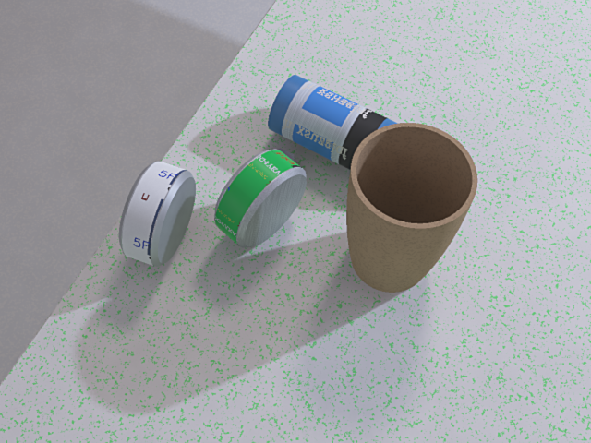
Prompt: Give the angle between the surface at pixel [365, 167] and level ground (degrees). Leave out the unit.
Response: 88

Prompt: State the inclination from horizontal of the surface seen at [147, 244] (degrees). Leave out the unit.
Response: 65

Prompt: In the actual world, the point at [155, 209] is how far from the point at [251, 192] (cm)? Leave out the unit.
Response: 7.8

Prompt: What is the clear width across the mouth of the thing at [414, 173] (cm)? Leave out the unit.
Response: 8.7

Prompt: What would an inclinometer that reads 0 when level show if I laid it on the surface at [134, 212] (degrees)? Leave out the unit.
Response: 34

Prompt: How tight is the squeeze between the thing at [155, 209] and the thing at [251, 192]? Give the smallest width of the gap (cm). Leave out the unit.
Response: 2.6

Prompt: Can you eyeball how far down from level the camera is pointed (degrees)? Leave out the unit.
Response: 60

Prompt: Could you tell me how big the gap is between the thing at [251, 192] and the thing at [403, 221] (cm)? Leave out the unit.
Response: 4.6

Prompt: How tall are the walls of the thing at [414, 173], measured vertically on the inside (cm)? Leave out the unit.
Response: 12.8

